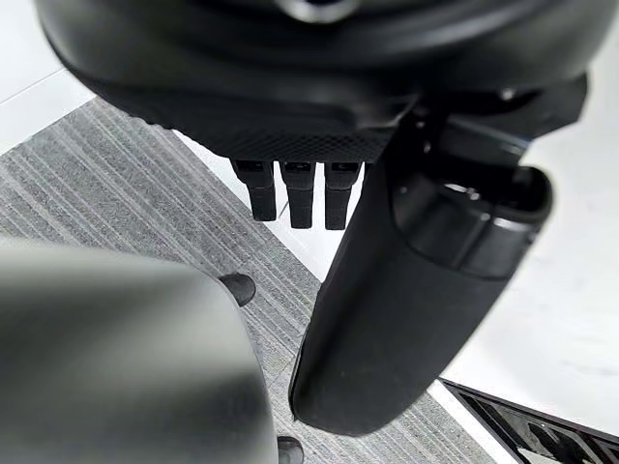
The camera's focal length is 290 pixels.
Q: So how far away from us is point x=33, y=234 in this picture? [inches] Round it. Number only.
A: 19
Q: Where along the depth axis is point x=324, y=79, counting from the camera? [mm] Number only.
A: 45
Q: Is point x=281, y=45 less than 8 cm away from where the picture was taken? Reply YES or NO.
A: YES
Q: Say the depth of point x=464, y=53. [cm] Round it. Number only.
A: 4
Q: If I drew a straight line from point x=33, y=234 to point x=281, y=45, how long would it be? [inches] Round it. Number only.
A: 26
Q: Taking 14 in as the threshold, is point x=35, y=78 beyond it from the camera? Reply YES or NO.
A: YES
